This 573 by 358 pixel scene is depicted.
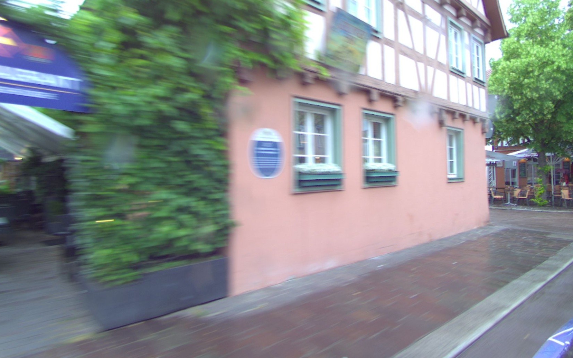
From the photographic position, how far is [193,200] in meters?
3.93

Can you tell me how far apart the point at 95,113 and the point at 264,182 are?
207cm

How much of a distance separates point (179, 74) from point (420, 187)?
5500 millimetres

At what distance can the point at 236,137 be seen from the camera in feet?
13.7

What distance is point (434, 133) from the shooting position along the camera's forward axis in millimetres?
7721

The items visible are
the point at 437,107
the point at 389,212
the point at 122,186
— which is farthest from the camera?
the point at 437,107

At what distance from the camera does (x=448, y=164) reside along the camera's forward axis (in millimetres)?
8137

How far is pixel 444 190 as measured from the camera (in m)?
8.03

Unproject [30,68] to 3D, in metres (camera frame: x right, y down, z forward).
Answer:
(-2.18, -0.90, 2.88)

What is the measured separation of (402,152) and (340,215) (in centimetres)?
216

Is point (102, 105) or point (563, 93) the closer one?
point (102, 105)

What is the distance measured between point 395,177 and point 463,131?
370 centimetres

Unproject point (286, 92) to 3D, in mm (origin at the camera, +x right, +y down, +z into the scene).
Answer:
(2, -1156, 4708)

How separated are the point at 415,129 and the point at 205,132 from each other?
15.8ft

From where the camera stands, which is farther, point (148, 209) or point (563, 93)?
point (563, 93)

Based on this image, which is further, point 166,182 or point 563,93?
point 563,93

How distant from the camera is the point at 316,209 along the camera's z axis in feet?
16.8

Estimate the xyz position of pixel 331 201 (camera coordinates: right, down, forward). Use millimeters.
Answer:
(692, 332, 5333)

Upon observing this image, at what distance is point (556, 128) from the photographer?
16477mm

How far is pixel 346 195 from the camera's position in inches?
219

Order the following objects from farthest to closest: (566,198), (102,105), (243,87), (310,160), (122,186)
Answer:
(566,198) → (310,160) → (243,87) → (122,186) → (102,105)

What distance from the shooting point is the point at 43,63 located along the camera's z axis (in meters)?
2.94

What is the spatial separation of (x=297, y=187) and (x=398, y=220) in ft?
9.09
